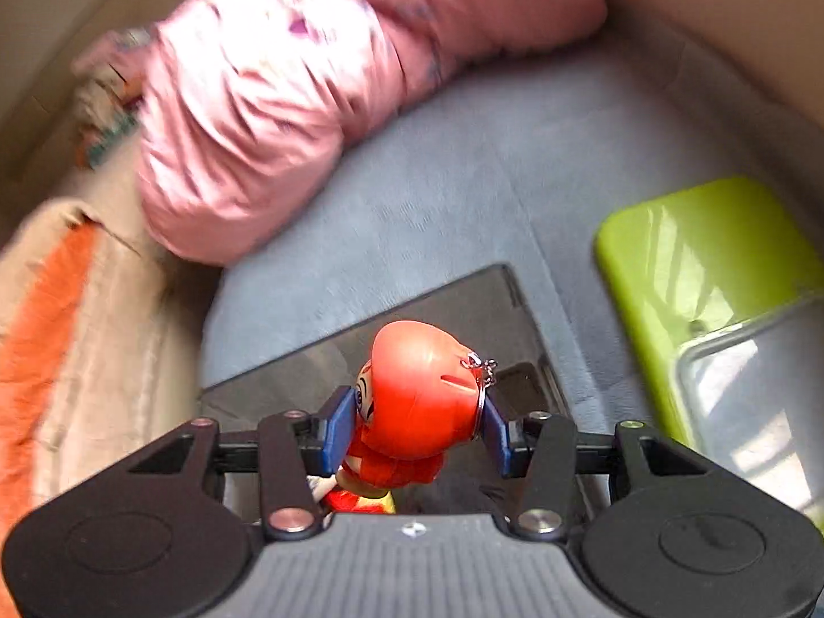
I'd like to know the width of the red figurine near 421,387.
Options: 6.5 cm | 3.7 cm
3.7 cm
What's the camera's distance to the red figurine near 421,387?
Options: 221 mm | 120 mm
120 mm
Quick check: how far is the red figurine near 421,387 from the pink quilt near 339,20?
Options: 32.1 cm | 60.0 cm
60.0 cm
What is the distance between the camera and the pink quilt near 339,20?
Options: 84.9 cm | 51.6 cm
51.6 cm
